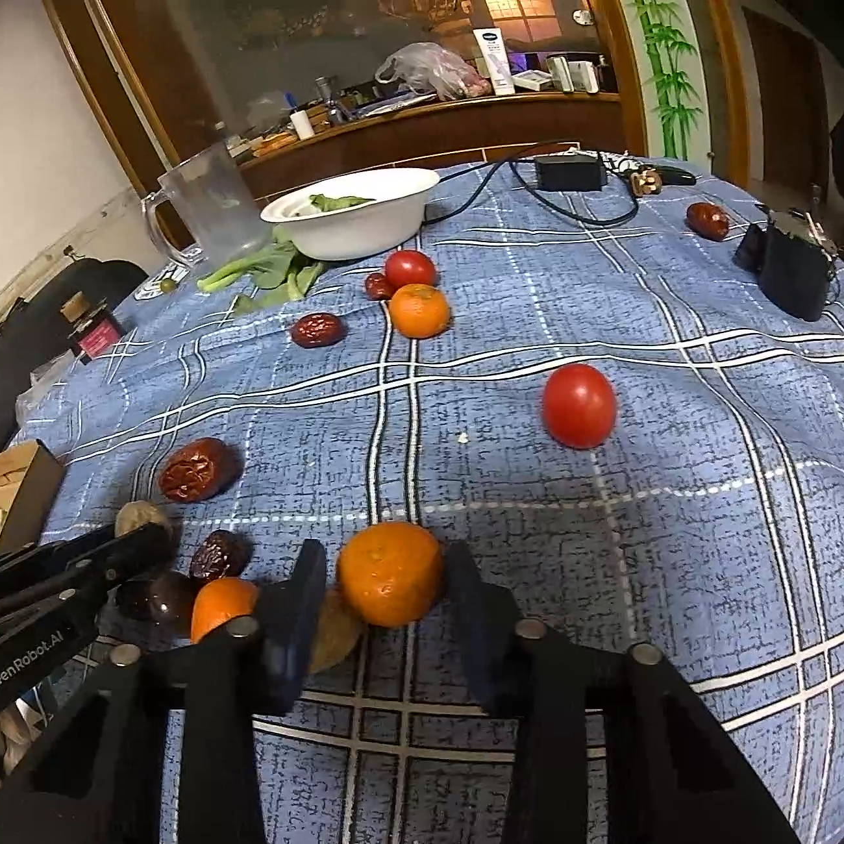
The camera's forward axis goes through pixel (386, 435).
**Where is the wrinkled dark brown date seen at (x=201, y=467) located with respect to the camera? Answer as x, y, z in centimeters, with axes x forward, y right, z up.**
(17.5, -8.5, -0.9)

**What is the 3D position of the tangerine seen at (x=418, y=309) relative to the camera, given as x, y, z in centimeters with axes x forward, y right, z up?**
(20.0, 2.0, 7.3)

